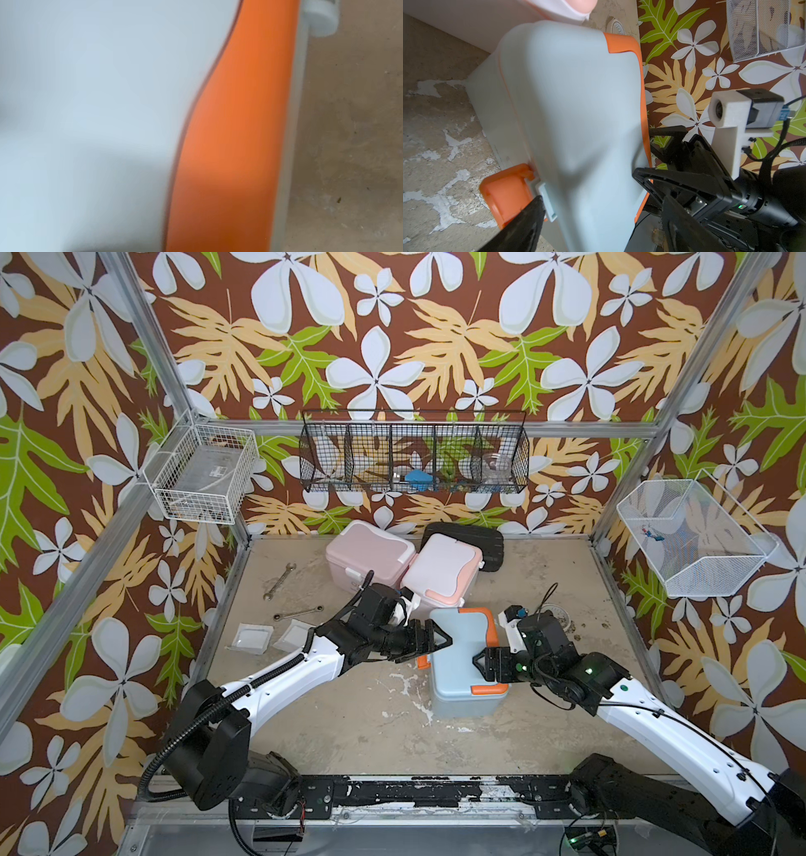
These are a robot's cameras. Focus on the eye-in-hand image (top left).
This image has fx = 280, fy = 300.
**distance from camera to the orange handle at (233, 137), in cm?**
Somewhere near 8.2 cm.

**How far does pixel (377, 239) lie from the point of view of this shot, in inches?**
I'd say 8.2 in.

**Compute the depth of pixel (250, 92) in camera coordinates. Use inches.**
Approximately 3.2 in.

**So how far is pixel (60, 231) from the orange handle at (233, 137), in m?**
Best guess: 0.068 m.

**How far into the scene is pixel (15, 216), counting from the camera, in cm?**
Roughly 9.9 cm.

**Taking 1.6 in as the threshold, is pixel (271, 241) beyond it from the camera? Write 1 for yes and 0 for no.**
1

